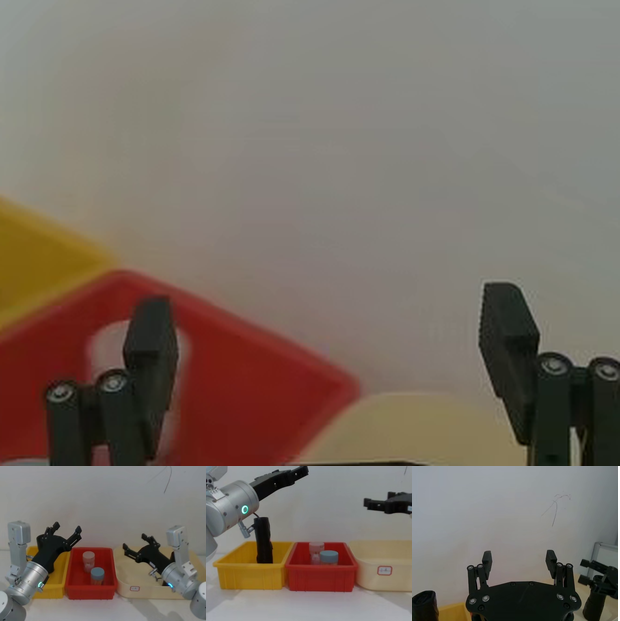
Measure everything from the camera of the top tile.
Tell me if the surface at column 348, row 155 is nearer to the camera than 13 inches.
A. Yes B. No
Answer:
B
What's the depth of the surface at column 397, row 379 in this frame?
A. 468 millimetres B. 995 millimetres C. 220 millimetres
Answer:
A
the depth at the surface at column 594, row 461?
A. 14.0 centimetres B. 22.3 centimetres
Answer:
A
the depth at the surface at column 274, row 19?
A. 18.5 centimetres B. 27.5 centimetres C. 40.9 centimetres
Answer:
C
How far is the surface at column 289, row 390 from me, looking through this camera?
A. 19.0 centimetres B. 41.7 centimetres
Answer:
B
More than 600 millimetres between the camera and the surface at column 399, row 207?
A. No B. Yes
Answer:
A
